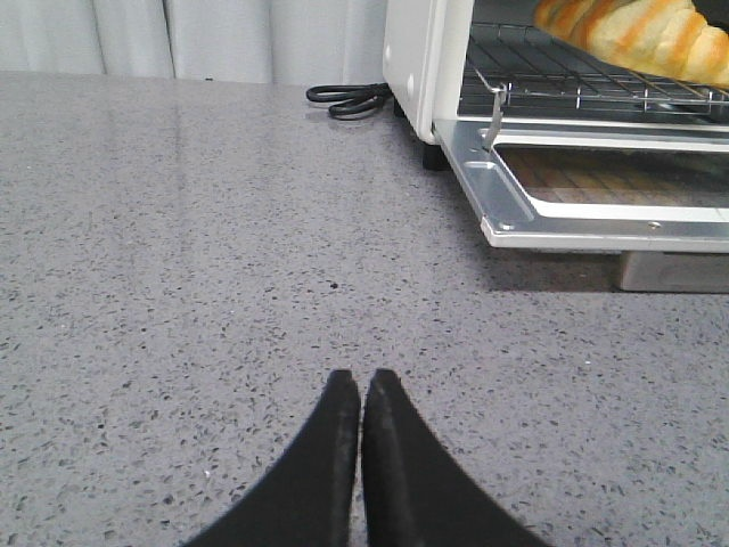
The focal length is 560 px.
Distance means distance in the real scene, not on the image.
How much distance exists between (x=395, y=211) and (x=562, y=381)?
0.529 ft

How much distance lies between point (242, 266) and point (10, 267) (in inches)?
4.25

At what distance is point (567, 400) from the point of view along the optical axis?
8.50 inches

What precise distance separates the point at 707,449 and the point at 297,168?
0.984ft

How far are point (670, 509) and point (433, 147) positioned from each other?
0.278m

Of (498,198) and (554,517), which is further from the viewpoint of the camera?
(498,198)

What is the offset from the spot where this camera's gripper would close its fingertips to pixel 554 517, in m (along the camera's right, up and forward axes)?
(0.058, -0.048, 0.055)

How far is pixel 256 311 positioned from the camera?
0.827 ft

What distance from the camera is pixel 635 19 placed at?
377 millimetres

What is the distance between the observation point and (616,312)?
27.1 cm

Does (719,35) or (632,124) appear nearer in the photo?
(719,35)

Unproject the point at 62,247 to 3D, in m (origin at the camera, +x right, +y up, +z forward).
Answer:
(-0.155, 0.002, 0.290)

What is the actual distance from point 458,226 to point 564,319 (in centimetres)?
9.9

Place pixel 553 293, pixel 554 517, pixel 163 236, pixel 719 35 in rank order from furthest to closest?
1. pixel 719 35
2. pixel 163 236
3. pixel 553 293
4. pixel 554 517

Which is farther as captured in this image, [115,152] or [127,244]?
[115,152]

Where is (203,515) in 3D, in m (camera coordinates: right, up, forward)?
(-0.047, -0.077, 0.165)

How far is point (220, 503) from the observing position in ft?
0.554

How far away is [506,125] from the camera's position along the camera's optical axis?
1.266 feet

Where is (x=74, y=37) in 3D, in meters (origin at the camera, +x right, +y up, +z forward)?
(-0.299, 0.220, 0.584)

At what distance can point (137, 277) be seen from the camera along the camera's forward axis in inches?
10.65

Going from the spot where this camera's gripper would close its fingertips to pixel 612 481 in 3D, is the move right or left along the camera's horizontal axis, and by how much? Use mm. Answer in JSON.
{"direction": "right", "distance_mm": 81}

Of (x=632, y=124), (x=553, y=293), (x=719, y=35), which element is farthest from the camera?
(x=632, y=124)

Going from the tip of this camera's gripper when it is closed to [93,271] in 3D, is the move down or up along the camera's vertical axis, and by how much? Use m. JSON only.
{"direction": "up", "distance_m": 0.023}

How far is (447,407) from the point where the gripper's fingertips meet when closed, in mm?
100

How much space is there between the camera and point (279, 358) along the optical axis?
22.6cm

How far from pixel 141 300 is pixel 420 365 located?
12.8 centimetres

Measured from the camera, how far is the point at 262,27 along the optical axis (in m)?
0.597
